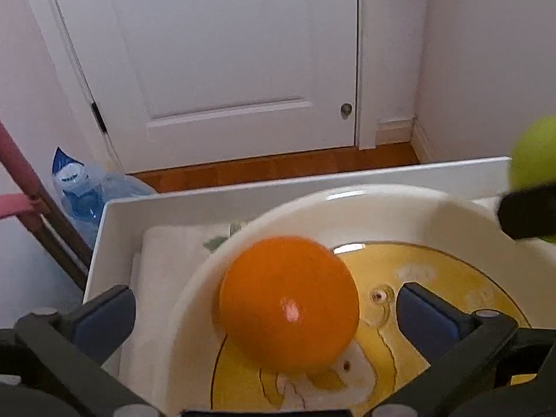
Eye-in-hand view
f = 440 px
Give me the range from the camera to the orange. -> Approx. 16.7 centimetres.
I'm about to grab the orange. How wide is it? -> Approx. 6.1 centimetres.
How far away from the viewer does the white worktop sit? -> Approx. 23.6 centimetres.
